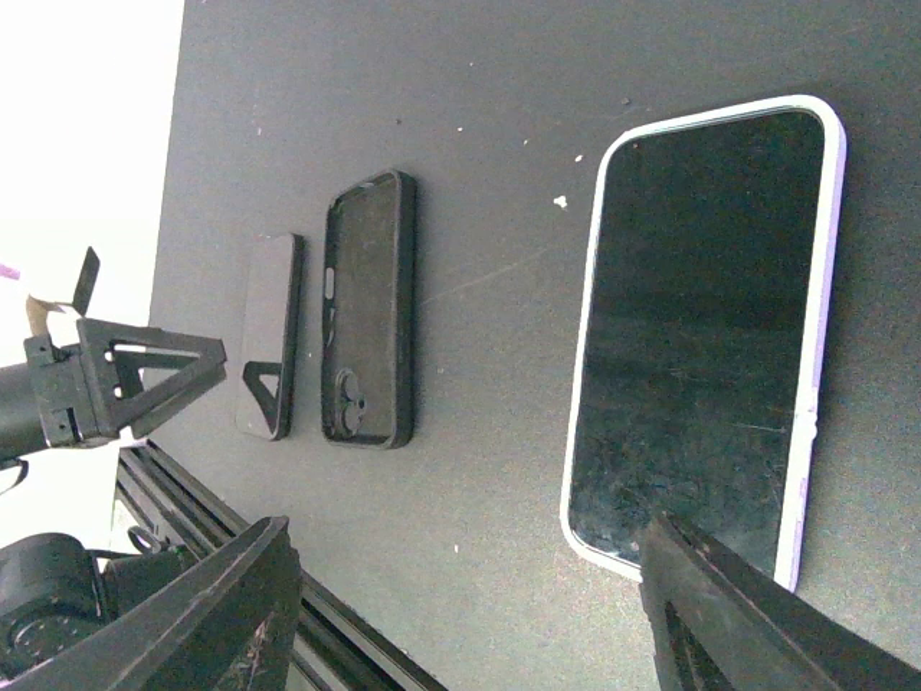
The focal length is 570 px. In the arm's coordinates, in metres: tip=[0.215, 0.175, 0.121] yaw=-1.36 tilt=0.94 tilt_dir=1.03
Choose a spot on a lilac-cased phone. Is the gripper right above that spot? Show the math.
Lilac-cased phone: at (705, 331)
Where the gripper would land: (717, 489)
Error right in the picture: about 0.000 m
Error up in the picture: about 0.047 m
Picture right, in the arm's axes = (cos(yaw), sin(yaw)) = (cos(-1.36), sin(-1.36)) = (0.209, -0.978)
Picture up, in the arm's axes = (-sin(yaw), cos(yaw)) = (0.978, 0.209)
Move = error right * picture right + error up * picture up = 0.000 * (0.209, -0.978) + 0.047 * (0.978, 0.209) = (0.046, 0.010) m
New position = tip + move = (0.215, 0.175) + (0.046, 0.010) = (0.261, 0.185) m
Distance to move = sqrt(0.046^2 + 0.010^2) = 0.047 m
Lined up (within 0.02 m)? 0.047 >= 0.02, so no
